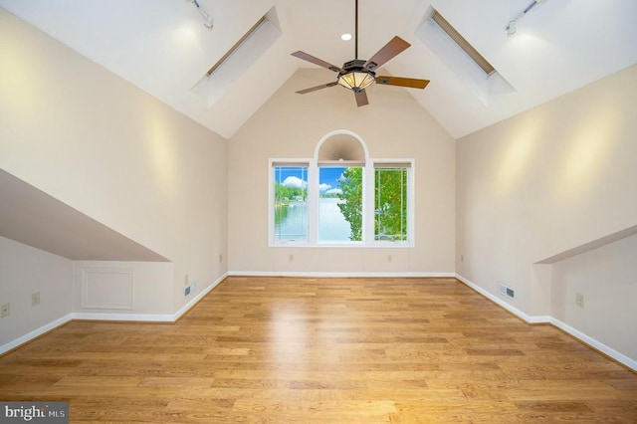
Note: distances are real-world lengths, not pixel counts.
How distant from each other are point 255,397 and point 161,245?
1.94m

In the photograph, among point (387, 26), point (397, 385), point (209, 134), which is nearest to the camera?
point (397, 385)

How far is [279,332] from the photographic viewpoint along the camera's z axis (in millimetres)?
3164

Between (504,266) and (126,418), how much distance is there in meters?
4.21

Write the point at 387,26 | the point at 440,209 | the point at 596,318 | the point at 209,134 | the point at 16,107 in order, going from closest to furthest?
the point at 16,107 < the point at 596,318 < the point at 387,26 < the point at 209,134 < the point at 440,209

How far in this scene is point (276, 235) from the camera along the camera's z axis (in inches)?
217

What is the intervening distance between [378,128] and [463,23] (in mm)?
2393

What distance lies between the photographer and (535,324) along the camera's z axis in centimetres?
338

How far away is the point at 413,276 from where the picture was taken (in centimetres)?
538

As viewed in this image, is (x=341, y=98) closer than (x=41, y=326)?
No

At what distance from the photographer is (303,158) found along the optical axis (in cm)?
539

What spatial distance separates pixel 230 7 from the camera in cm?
282

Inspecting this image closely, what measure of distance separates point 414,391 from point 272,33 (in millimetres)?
4029

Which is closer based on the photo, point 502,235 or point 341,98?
point 502,235

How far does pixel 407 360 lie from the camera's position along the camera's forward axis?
2617 mm

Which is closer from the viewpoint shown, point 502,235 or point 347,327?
point 347,327

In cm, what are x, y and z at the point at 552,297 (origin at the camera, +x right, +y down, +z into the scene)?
(263, 96, 340)

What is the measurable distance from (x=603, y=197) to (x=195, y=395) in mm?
3602

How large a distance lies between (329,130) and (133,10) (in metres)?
3.52

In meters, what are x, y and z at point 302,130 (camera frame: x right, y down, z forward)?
(-0.29, -1.43, 5.34)

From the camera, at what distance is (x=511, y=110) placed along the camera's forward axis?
3631 mm

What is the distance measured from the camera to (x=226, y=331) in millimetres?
3191

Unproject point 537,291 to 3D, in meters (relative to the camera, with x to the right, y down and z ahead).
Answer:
(2.49, 0.90, 3.44)
